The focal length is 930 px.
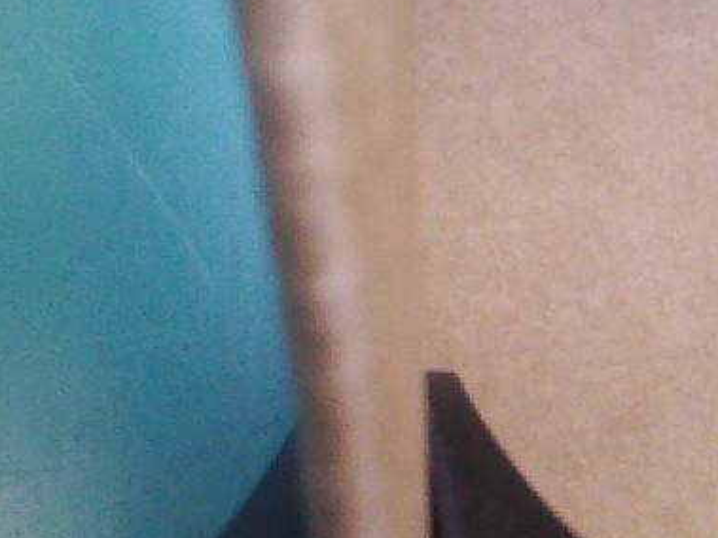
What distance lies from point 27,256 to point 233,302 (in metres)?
0.07

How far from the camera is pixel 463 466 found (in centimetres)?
9.3

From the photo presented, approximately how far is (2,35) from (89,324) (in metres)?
0.10

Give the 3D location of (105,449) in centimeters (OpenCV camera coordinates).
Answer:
(-7.9, 5.6, 30.0)

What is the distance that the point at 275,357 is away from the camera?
299 mm

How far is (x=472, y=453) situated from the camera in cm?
9.6

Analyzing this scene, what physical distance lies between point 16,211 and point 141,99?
0.177 ft

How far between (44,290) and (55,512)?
0.07 m

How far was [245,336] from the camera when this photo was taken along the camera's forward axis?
30.0 centimetres

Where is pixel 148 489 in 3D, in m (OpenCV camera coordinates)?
(-0.065, 0.068, 0.298)

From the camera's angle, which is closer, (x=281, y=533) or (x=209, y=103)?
(x=281, y=533)

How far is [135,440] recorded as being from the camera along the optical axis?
30.0cm

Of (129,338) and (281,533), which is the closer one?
(281,533)

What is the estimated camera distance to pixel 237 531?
0.271ft

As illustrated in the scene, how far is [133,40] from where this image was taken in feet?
1.02

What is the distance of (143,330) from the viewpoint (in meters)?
0.30

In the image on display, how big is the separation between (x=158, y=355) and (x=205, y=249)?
36 millimetres

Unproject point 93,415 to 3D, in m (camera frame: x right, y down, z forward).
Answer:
(-0.083, 0.046, 0.301)

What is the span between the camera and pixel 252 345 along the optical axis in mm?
300

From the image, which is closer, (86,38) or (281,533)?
(281,533)

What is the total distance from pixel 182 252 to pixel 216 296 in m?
0.02
